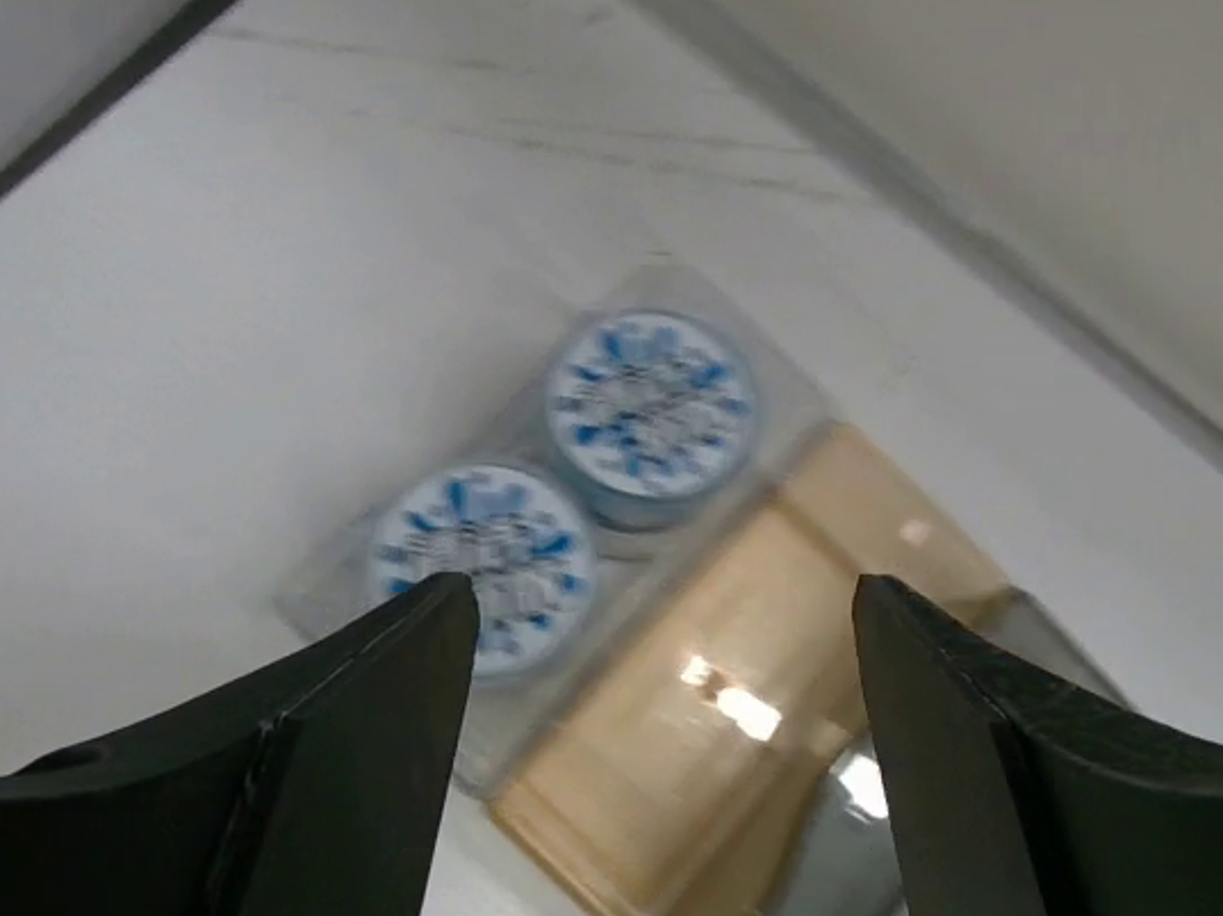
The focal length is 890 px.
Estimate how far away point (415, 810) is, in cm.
11.7
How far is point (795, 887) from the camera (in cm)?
31.8
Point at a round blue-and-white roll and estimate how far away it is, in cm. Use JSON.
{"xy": [490, 522], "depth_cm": 24.7}
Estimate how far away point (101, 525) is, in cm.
29.3
